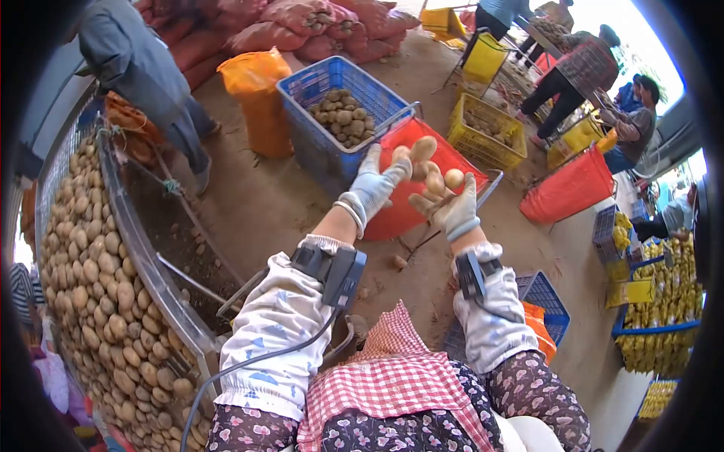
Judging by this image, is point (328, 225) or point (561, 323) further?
point (561, 323)

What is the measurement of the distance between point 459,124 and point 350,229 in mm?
1329

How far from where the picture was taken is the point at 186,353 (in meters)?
0.359

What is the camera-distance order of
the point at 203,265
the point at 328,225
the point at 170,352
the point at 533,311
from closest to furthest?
the point at 328,225 → the point at 170,352 → the point at 533,311 → the point at 203,265

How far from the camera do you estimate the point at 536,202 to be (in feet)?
4.086

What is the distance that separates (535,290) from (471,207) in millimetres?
1187

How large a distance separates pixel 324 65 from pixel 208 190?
106.3cm

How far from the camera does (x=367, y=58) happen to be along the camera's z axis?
1.571m

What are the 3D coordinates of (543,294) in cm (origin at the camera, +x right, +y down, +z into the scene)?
(113.1, 38.4, 104.1)

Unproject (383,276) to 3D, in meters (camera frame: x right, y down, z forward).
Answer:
(0.134, 0.237, 1.227)

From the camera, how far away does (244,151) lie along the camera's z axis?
1352 mm

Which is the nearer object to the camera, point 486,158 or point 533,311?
point 533,311

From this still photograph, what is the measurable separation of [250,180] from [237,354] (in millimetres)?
1320

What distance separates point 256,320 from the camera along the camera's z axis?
0.225 m

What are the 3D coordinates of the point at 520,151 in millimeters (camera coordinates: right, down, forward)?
(1045, -521, 1159)

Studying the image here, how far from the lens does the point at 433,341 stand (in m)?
1.180

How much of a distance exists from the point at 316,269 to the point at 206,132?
5.208 feet

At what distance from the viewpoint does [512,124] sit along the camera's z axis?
1.315 metres

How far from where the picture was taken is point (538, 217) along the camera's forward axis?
1240 mm

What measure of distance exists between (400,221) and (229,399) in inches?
45.60

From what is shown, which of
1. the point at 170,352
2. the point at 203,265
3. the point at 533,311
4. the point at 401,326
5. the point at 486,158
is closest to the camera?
the point at 170,352

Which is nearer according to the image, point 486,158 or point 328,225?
point 328,225

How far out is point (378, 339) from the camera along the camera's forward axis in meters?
0.691
